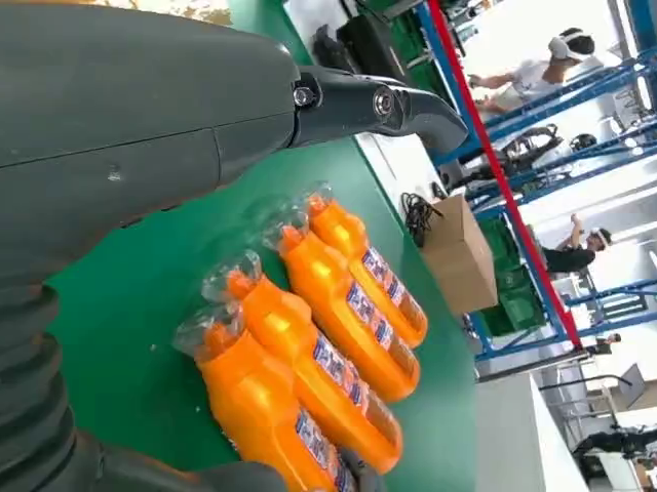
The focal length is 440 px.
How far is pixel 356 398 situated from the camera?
42.9 cm

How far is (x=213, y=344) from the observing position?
32.9 cm

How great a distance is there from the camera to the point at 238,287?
0.380m

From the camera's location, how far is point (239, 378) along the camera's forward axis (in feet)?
1.076

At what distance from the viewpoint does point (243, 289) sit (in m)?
0.383

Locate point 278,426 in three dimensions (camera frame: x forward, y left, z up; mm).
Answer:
(328, 37, -135)

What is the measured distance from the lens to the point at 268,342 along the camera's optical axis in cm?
37.9

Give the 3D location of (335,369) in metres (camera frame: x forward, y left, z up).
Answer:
(0.423, -0.007, -0.119)

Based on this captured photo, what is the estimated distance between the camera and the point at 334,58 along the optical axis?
85.0 centimetres

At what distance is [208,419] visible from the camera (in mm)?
349

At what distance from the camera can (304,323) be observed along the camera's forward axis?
405mm

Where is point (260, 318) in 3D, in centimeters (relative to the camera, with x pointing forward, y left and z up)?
(38.1, 5.8, -6.2)
